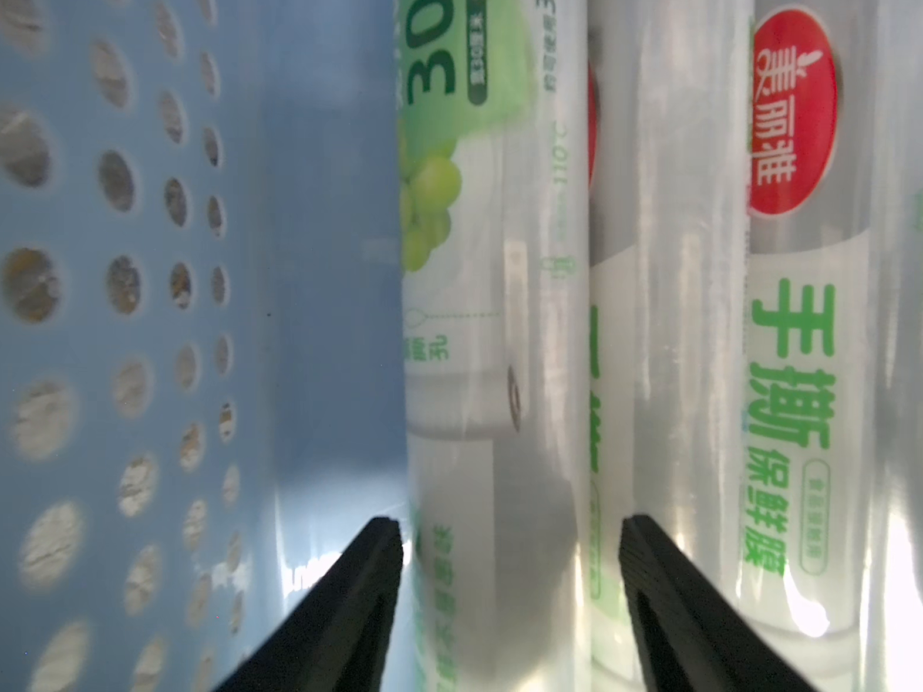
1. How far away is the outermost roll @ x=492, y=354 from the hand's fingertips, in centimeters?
4.5 cm
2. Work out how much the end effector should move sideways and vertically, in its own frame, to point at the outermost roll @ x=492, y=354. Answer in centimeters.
left: 0.4 cm, up: 4.3 cm
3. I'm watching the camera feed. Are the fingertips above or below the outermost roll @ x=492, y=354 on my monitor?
below
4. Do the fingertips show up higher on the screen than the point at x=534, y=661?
yes
